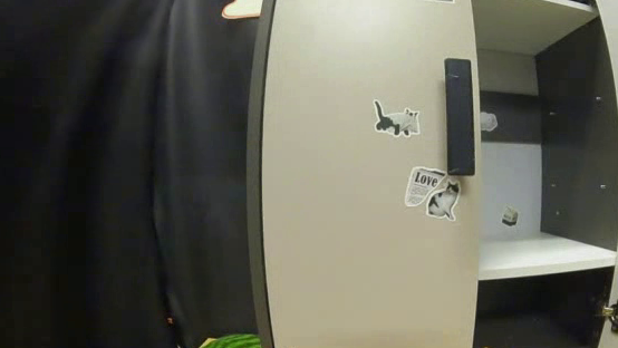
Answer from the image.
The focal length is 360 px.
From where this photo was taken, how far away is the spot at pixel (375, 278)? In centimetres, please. 38.0 centimetres
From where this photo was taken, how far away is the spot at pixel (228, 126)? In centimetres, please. 84.4 centimetres
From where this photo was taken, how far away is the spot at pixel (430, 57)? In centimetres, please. 37.6 centimetres
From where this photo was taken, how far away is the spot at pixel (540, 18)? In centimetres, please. 44.9 centimetres
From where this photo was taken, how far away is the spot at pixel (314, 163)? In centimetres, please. 38.8 centimetres
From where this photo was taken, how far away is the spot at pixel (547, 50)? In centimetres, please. 56.1 centimetres
